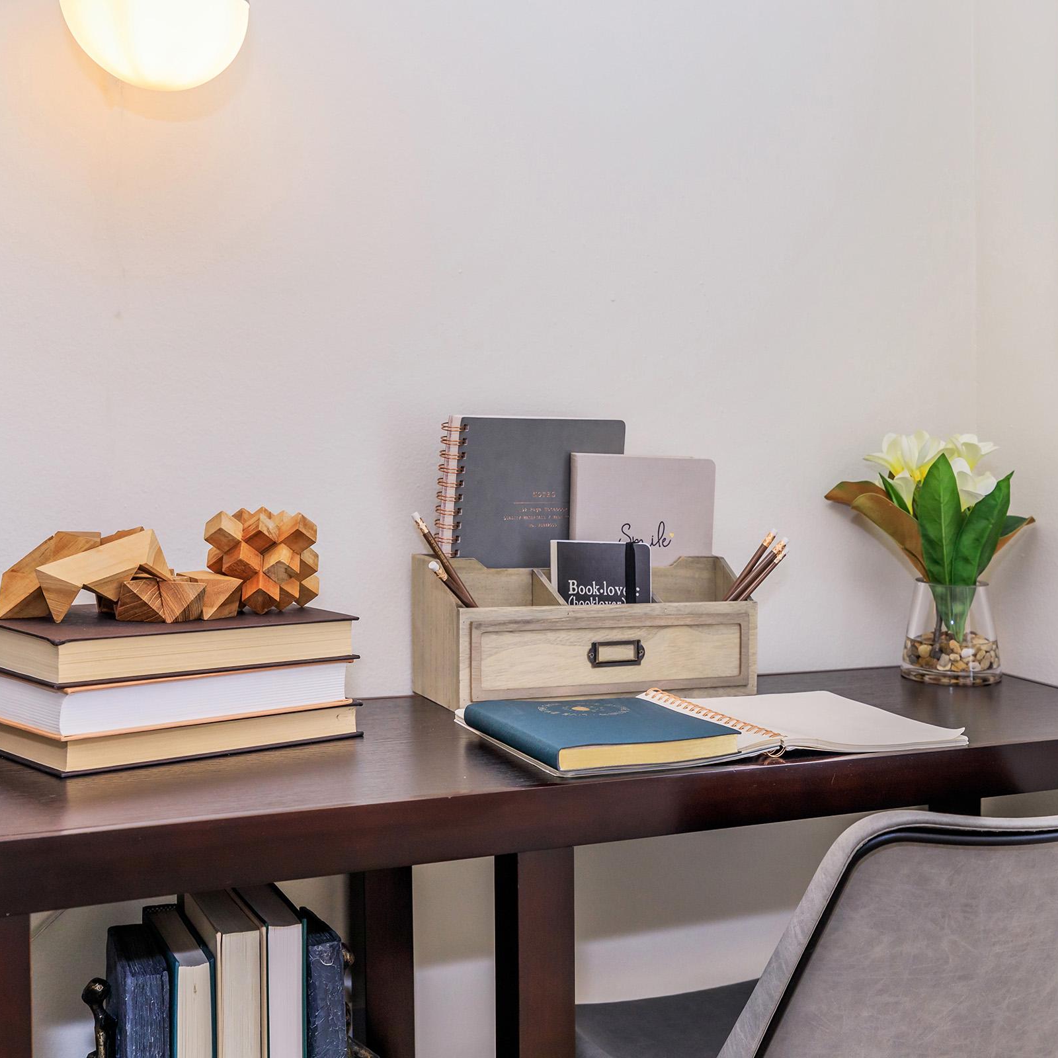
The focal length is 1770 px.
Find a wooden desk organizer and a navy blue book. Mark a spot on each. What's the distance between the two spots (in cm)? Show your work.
Wooden desk organizer: pixel (580, 638), depth ≈ 150.3 cm
Navy blue book: pixel (608, 734), depth ≈ 130.4 cm
Gap in the image plane ≈ 7.2 cm
Depth gap = 150.3 − 130.4 = 19.9 cm
Total distance = √(gap in the image plane² + depth gap²) = √(7.2² + 19.9²) = 21.2 cm
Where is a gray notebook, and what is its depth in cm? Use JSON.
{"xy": [514, 484], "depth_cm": 158.6}
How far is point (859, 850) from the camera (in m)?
1.159
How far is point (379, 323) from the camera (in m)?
1.589
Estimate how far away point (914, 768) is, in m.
1.396
